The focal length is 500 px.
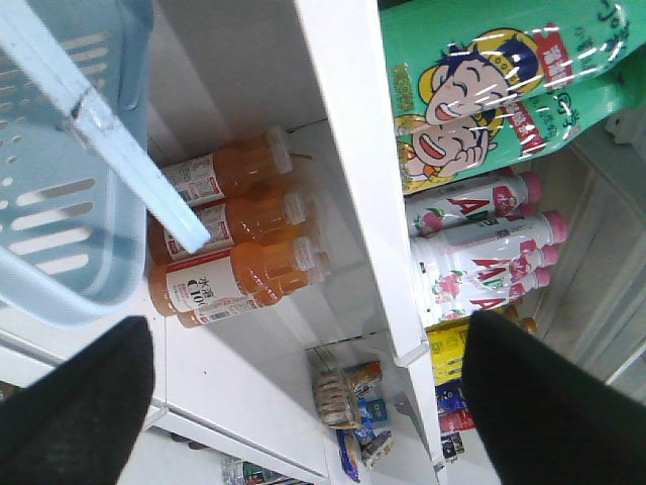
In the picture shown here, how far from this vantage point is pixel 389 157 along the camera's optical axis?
0.805 ft

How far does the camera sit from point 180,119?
677mm

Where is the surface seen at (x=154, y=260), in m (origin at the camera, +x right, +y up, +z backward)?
(-0.193, -0.046, -0.615)

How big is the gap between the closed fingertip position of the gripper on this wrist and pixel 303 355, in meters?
1.33

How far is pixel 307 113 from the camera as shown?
2.315ft

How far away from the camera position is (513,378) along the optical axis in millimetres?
99

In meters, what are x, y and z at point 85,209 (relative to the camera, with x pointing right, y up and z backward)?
(-0.126, 0.007, -0.279)

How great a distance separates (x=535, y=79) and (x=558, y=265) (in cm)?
64.1

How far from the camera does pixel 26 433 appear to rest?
0.228 feet

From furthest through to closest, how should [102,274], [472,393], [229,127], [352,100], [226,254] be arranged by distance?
1. [229,127]
2. [226,254]
3. [102,274]
4. [352,100]
5. [472,393]

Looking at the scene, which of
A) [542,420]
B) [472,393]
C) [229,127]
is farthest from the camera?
[229,127]

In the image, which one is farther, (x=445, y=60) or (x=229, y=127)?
(x=229, y=127)

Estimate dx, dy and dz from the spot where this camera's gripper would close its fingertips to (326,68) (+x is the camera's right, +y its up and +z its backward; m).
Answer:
(0.006, 0.091, -0.078)

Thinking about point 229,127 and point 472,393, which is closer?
point 472,393

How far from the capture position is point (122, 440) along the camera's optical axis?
0.10 m

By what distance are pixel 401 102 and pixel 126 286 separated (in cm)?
16.8

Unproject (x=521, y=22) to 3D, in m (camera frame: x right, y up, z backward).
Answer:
(0.100, 0.095, -0.239)

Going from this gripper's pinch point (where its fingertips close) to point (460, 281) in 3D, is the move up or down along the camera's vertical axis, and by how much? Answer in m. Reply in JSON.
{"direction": "down", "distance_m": 0.041}

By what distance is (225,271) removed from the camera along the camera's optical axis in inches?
23.19

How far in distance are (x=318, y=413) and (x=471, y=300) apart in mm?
871

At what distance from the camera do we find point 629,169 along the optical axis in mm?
538

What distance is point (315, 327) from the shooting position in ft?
4.39

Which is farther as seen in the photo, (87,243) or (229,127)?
(229,127)

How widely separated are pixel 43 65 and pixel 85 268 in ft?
0.42

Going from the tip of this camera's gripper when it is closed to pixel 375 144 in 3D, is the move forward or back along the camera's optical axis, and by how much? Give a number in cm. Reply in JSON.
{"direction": "forward", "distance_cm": 11.6}

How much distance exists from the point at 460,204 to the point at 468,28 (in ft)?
1.29

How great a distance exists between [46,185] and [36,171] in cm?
1.5
